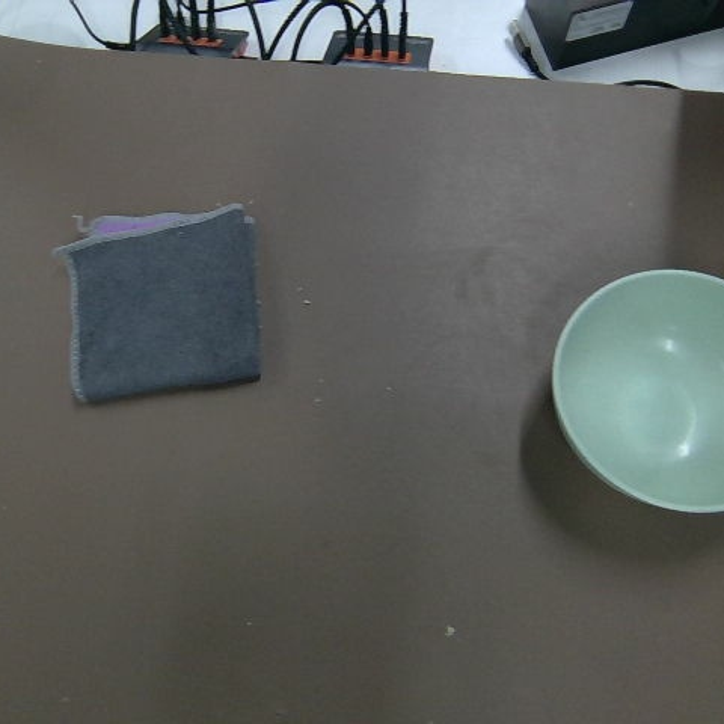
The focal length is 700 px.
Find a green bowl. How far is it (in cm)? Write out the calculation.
Pixel: (681, 373)
Endpoints: (679, 270), (679, 509)
Span in pixels = 509 − 270 = 239 px
True span ≈ 13.1 cm
Distance = focal length × true span ÷ span in pixels = 700 × 13.1 ÷ 239 = 38.4 cm
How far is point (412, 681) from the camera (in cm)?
38.5
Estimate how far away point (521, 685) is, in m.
0.380
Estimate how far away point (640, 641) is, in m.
0.382
